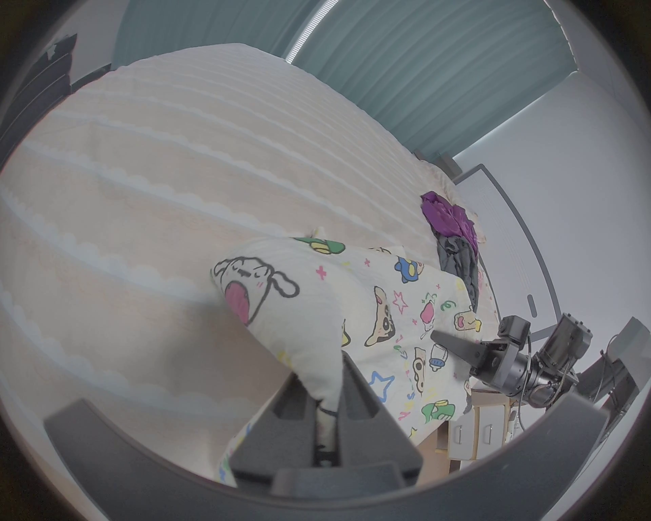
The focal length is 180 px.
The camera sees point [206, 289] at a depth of 4.4 in.
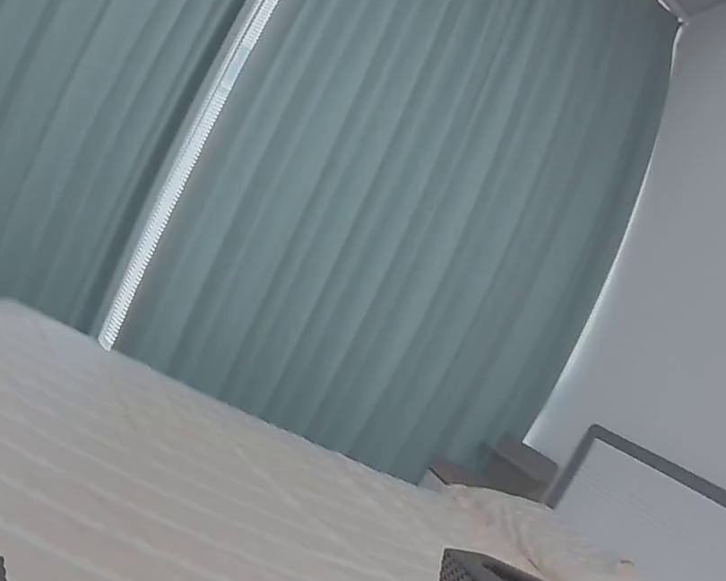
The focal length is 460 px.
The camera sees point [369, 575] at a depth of 28.8 in.
